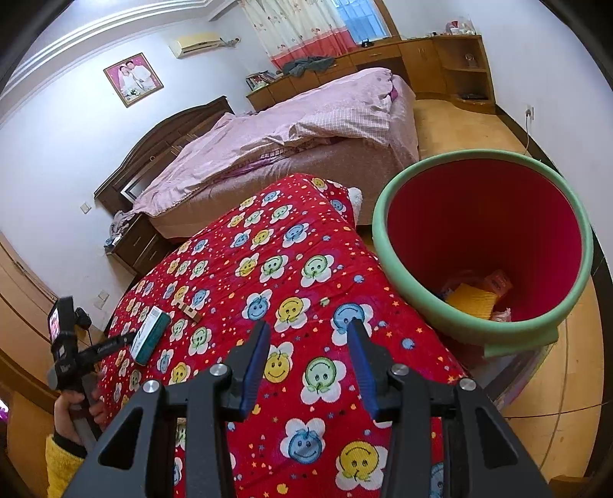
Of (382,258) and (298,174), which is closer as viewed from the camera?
(382,258)

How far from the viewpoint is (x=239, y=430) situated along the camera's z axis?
15.7 cm

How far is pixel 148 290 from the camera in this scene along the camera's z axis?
412 millimetres

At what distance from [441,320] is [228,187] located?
1074 millimetres

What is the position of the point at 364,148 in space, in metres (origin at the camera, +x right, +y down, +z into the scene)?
(0.182, -0.377, 0.667)

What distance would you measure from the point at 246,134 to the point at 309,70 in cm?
186.3

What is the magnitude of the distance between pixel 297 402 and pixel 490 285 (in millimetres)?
351

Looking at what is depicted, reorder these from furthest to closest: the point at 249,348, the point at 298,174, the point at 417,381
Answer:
the point at 298,174, the point at 249,348, the point at 417,381

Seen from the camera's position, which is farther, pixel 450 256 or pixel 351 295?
pixel 450 256

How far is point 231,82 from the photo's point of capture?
2.55 m

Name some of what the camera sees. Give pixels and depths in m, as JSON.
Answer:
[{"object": "table", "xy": [307, 230], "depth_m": 0.284}, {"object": "small white-and-teal box", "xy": [150, 337], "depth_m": 0.273}, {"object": "red bin", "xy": [483, 337], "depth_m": 0.130}]

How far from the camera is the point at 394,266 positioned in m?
0.18

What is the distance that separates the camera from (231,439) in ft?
0.50

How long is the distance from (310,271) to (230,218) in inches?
10.04

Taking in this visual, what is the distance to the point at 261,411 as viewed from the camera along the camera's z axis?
163mm

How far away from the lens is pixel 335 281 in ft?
0.71

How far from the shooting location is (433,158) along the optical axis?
24.7 cm

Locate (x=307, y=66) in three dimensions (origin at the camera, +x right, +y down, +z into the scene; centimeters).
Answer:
(0.1, -257.8, 222.3)
